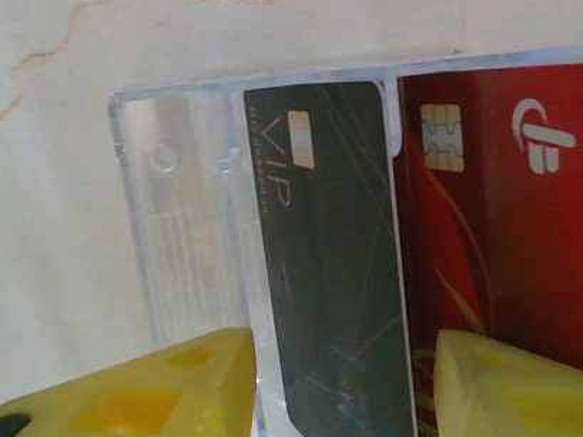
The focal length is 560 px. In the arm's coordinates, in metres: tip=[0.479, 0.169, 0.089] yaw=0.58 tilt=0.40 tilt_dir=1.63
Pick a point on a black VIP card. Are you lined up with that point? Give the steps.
Black VIP card: pixel (334, 241)
Spot straight below the gripper: (332, 322)
Gap right in the image ~ 0.001 m
Gap up in the image ~ 0.016 m
Image right, in the arm's axes = (cos(yaw), sin(yaw)) = (cos(0.58), sin(0.58)) = (0.836, 0.548)
Image up, in the arm's axes = (-sin(yaw), cos(yaw)) = (-0.548, 0.836)
Move = gap right * image right + gap up * image up = 0.001 * (0.836, 0.548) + 0.016 * (-0.548, 0.836) = (-0.008, 0.014) m
Target = tip + move = (0.479, 0.169) + (-0.008, 0.014) = (0.471, 0.183) m
Length of the move = sqrt((-0.008)**2 + 0.014**2) = 0.016 m
Lined up (within 0.02 m)? 0.016 < 0.02, so yes
